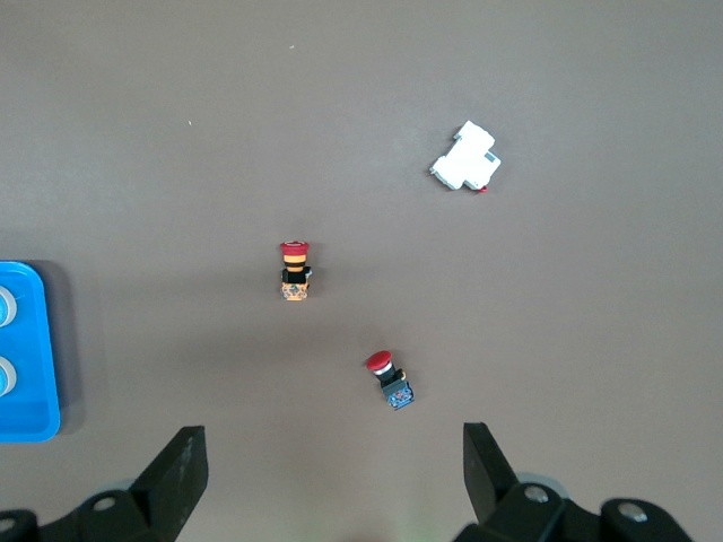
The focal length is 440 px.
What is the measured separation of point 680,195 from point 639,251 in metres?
0.089

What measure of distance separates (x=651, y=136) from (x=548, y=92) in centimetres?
15.0

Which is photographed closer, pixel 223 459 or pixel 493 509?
pixel 493 509

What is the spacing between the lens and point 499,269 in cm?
60.6

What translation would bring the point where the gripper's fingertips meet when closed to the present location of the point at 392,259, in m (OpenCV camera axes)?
(0.050, -0.079, 0.442)

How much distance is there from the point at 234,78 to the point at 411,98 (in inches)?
9.22

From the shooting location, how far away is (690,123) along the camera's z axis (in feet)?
1.869

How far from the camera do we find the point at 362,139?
22.87 inches

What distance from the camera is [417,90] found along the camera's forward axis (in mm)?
570

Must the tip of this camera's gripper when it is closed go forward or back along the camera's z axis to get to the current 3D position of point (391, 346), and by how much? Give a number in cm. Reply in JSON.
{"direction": "forward", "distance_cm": 46.1}

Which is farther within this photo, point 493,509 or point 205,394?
point 205,394

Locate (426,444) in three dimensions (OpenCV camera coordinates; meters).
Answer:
(0.093, 0.256, 0.649)

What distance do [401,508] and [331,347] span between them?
0.279 m

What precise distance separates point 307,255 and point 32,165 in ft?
1.292

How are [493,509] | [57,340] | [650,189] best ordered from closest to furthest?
[493,509] < [650,189] < [57,340]

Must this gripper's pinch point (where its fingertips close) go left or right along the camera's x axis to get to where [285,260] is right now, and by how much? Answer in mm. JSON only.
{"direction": "left", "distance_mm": 93}

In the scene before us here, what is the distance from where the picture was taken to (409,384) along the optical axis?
633 millimetres

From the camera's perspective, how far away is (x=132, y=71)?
57.0 cm

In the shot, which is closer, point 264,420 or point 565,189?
point 565,189

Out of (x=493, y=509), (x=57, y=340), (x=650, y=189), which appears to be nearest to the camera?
(x=493, y=509)

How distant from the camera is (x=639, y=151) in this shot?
0.577m

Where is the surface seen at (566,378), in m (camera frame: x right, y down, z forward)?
(0.293, 0.154, 0.630)

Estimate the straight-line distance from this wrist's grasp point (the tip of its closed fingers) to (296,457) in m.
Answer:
0.545

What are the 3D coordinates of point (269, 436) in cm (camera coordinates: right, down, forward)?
(-14.1, 24.4, 65.0)

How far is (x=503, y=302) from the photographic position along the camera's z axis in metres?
0.613

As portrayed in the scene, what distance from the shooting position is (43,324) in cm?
59.1

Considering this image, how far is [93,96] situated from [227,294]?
31.6 centimetres
